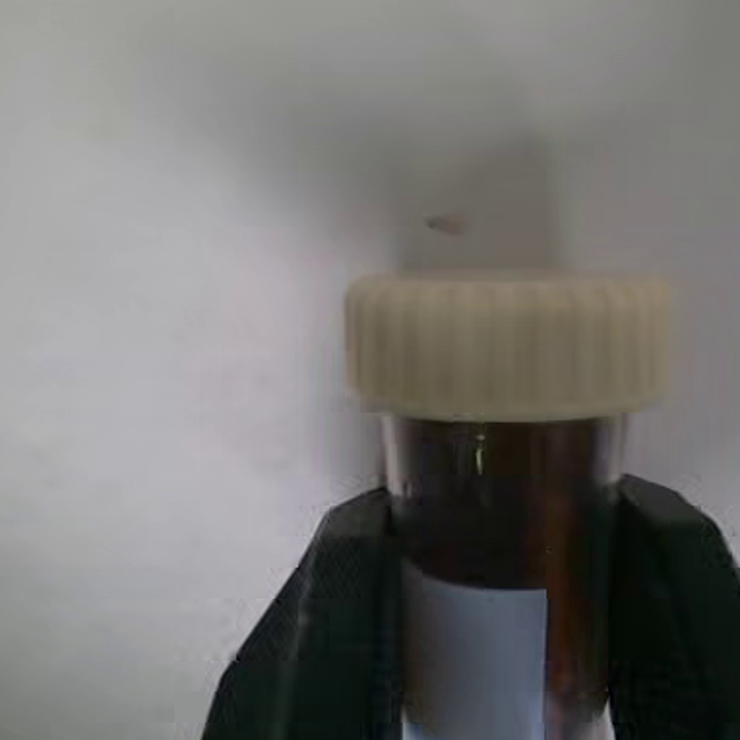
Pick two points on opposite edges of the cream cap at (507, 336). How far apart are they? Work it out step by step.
Real size ≈ 1.3 cm
Edges: (507, 274), (507, 421)
Size in the image = 421 - 274 = 147 px
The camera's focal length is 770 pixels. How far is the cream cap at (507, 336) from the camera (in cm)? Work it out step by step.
Depth = focal length * real size / size in the image = 770 * 1.3 / 147 = 6.8 cm
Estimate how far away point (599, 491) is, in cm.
7.7
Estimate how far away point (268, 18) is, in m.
0.093
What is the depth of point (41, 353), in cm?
10.5
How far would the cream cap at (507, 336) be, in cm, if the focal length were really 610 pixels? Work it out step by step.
Depth = focal length * real size / size in the image = 610 * 1.3 / 147 = 5.4 cm
